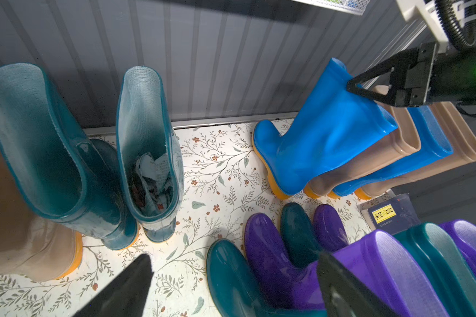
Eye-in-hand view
fingertip-to-tall beige rubber boot located at [19, 243] lateral offset:
Left by 0.22m
